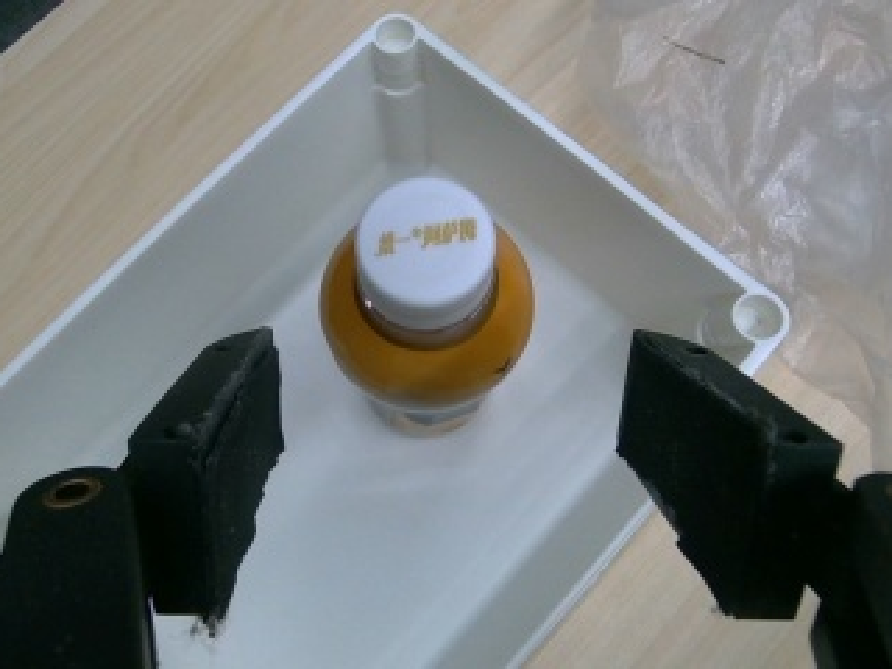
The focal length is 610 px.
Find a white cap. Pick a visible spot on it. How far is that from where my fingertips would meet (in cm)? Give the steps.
Where the fingertips would meet: at (450, 375), depth ≈ 11.4 cm
White cap: at (425, 243), depth ≈ 12.8 cm
Forward = object depth − fingertip depth = 12.8 − 11.4 = 1.4 cm
Right of the fingertips ≈ -0.4 cm
Down from the fingertips ≈ -2.7 cm
Total distance = √(forward² + right² + down²) = √(1.4² + (-0.4)² + (-2.7)²) = 3.1 cm
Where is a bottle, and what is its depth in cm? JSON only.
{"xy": [425, 285], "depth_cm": 12.6}
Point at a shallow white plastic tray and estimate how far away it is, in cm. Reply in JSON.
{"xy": [436, 542], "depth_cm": 27.1}
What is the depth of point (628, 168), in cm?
30.7
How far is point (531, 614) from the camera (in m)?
0.243
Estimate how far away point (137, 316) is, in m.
0.247
